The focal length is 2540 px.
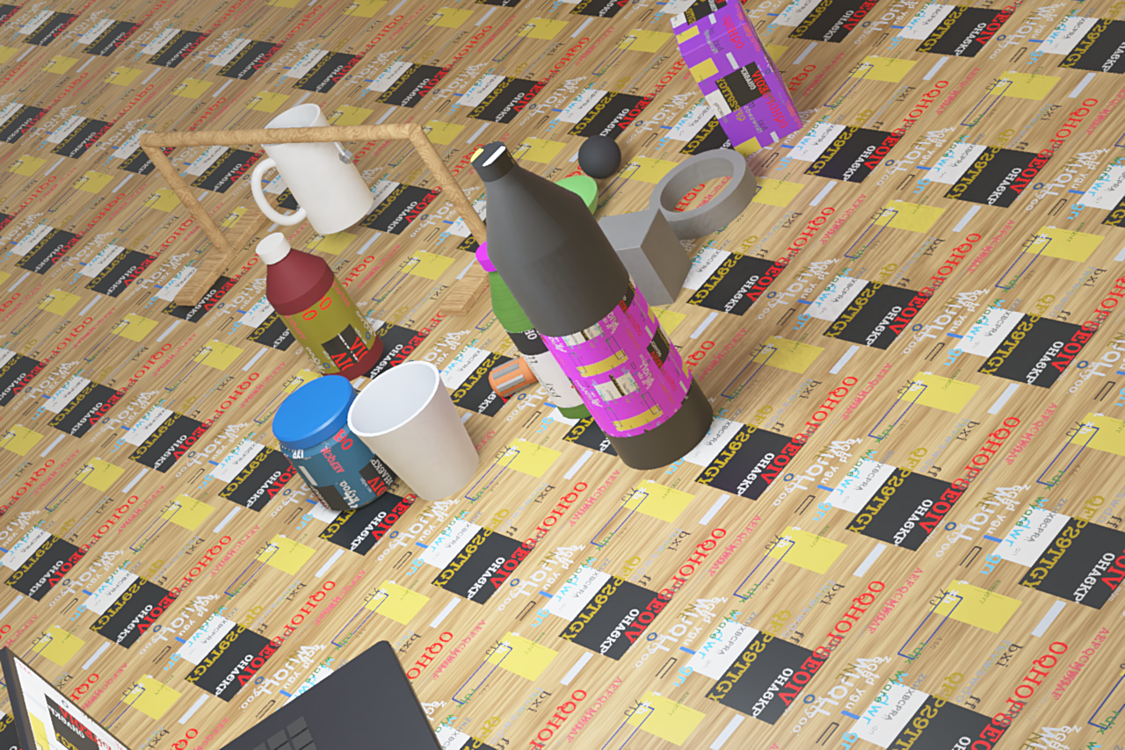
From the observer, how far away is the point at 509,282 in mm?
2002

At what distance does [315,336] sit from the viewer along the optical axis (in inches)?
94.63

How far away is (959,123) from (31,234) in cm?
125.8

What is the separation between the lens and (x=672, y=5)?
8.783ft

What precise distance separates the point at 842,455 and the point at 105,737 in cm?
62.7

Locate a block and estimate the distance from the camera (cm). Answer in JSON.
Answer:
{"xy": [649, 253], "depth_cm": 223.9}

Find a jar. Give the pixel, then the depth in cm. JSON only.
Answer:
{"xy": [330, 445], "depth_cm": 222.2}

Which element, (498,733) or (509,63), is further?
(509,63)

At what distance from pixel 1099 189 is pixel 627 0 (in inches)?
31.00

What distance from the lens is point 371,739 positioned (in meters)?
2.001

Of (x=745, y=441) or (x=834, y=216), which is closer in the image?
(x=745, y=441)

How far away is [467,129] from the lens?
8.846 feet

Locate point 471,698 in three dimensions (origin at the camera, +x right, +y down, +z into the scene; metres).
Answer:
(-0.071, 0.255, 1.997)

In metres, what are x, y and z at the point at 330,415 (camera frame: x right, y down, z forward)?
(-0.202, 0.036, 2.220)

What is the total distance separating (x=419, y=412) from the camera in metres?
2.154

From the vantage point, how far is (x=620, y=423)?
2.073 m

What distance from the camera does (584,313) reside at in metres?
2.003

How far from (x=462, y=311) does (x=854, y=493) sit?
1.906ft

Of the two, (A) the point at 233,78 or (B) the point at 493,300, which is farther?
(A) the point at 233,78
